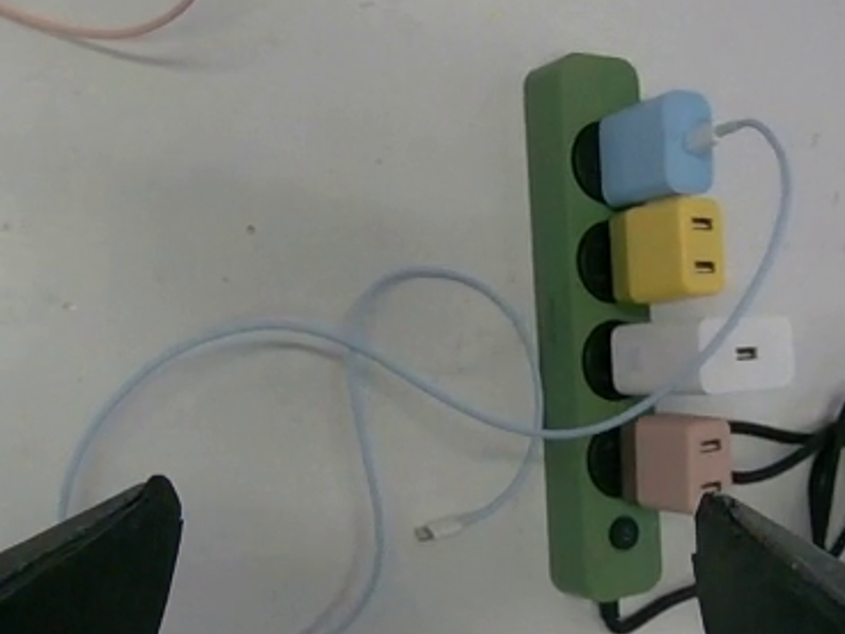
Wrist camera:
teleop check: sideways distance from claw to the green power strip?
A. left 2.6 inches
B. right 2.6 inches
B. right 2.6 inches
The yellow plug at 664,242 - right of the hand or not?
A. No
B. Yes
B. Yes
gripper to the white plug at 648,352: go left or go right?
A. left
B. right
B. right
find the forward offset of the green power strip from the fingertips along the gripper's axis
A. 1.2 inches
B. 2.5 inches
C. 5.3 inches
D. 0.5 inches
C. 5.3 inches
